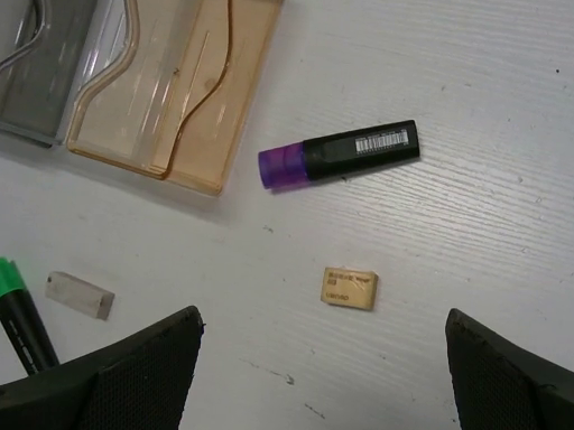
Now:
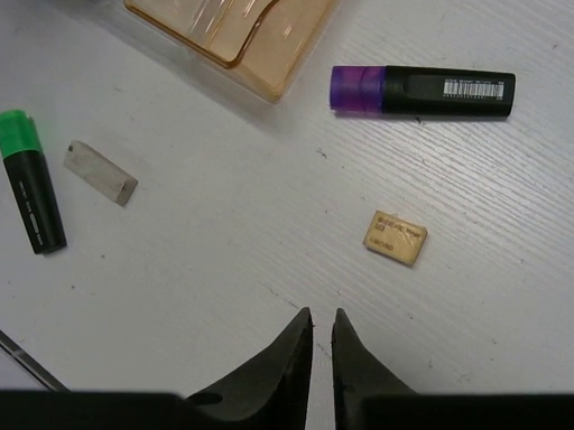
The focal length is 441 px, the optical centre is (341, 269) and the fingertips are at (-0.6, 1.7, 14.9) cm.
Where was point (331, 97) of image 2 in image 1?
[263, 179]
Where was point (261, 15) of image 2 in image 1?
[181, 127]
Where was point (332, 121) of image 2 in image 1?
[270, 198]
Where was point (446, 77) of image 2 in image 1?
[356, 137]
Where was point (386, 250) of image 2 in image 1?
[343, 301]
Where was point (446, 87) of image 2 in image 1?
[358, 146]
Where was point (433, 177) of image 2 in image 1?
[370, 225]
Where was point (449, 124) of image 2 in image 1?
[372, 175]
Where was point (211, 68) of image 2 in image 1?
[157, 180]
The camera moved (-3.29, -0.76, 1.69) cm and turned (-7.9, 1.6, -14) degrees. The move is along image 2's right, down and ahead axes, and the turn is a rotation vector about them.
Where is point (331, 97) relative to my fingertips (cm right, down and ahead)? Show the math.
Match in image 1: (263, 179)
Lens distortion: small
Without the rotation = (263, 179) rotated by (7.9, -1.6, 14) degrees = (280, 95)
Shift in x = 280 - 331 = -51 px
Pixels from centre = 280 - 341 = -61 px
Depth = (focal length * move right - pixels from centre * move ahead) / shift = (441 * (-3.29) - (-61) * 1.69) / (-51) = (-1450.89 - (-103.09)) / (-51) = -1347.8 / (-51) = 26.4 cm
Right of the camera = (x - centre x) * depth / focal length = (331 - 341) * 26.4 / 441 = -0.6 cm
Down from the camera = (y - centre y) * depth / focal length = (97 - 269) * 26.4 / 441 = -10.3 cm
Offset = (right, down, depth) - fingertips = (-0.6, -10.3, 26.4) - (-0.6, 1.7, 14.9) = (0.0, -12.0, 11.5) cm
Would closing now pinch that exact spot? no
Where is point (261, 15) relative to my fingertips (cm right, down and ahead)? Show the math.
Match in image 1: (181, 127)
Lens distortion: small
Without the rotation = (181, 127) rotated by (7.9, -1.6, 14) degrees = (206, 15)
Shift in x = 206 - 261 = -55 px
Pixels from centre = 206 - 341 = -135 px
Depth = (focal length * move right - pixels from centre * move ahead) / shift = (441 * (-3.29) - (-135) * 1.69) / (-55) = (-1450.89 - (-228.15)) / (-55) = -1222.74 / (-55) = 22.2 cm
Right of the camera ≈ -4.1 cm
Down from the camera ≈ -13.0 cm
Offset = (right, down, depth) - fingertips = (-4.1, -13.0, 22.2) - (-0.6, 1.7, 14.9) = (-3.5, -14.7, 7.3) cm
Would closing now pinch that exact spot? no
